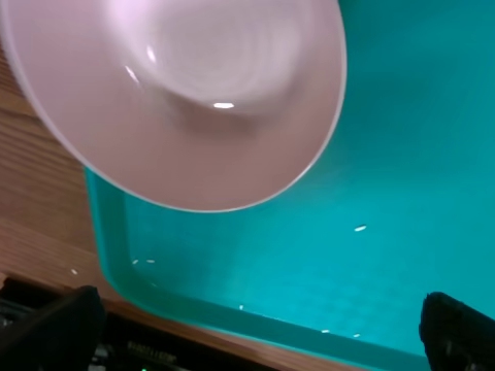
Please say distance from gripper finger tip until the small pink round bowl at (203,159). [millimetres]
It's 85 mm.
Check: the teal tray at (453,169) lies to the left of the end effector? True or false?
False
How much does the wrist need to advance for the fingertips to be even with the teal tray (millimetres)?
The teal tray is 83 mm ahead.
